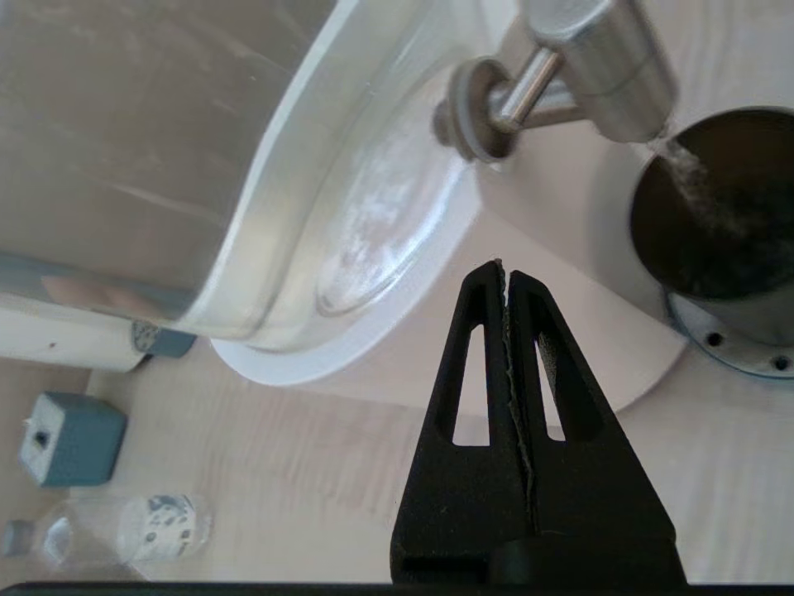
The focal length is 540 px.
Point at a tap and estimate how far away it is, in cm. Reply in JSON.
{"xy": [606, 66], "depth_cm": 13.3}
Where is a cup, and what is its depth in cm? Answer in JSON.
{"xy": [748, 205], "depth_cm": 22.7}
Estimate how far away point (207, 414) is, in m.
0.702
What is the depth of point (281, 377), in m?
0.205
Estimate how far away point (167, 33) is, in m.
0.129
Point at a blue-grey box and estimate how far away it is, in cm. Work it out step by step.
Position in the image: (74, 439)
Endpoints: (61, 487), (83, 395)
Size in the image = sqrt((83 - 61)^2 + (487 - 395)^2) = 95 px
Actual size ≈ 13.8 cm
Depth = focal length * actual size / size in the image = 540 * 13.8 / 95 = 78.4 cm
